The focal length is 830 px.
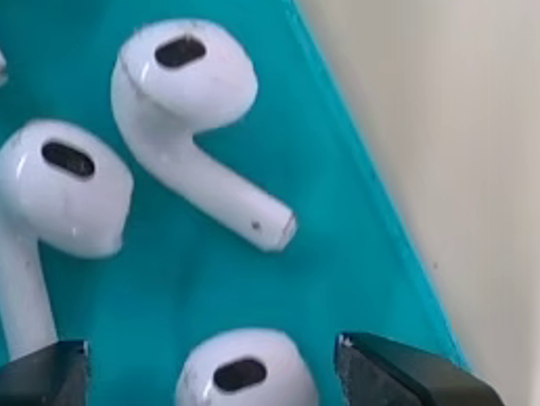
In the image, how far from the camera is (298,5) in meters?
0.126

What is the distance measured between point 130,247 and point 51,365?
35 millimetres

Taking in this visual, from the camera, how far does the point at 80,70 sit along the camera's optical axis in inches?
4.57

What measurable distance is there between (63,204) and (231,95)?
0.025 meters

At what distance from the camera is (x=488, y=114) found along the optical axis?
133 mm

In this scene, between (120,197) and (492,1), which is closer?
(120,197)

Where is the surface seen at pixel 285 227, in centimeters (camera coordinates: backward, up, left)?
(-11.7, -0.4, -0.2)

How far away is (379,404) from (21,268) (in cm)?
5.2

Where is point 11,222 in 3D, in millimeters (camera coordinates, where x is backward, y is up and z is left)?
(-105, -3, 34)

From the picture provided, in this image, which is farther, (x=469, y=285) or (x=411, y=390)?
(x=469, y=285)

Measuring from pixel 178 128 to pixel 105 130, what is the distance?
0.013m

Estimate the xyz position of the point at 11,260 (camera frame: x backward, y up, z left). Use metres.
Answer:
(-0.108, -0.008, 0.035)

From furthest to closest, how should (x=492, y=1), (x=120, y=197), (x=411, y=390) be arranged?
1. (x=492, y=1)
2. (x=120, y=197)
3. (x=411, y=390)

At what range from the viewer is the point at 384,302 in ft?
0.417

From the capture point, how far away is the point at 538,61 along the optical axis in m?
0.135

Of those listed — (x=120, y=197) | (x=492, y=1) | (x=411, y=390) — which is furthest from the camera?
(x=492, y=1)

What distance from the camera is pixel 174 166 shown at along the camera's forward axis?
4.43 inches

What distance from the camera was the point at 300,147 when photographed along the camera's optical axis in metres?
0.123

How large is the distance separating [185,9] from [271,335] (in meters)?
0.048

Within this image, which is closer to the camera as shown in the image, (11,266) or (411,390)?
(411,390)

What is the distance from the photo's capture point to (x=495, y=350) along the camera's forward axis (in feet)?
0.431

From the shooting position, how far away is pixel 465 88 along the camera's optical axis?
132 millimetres
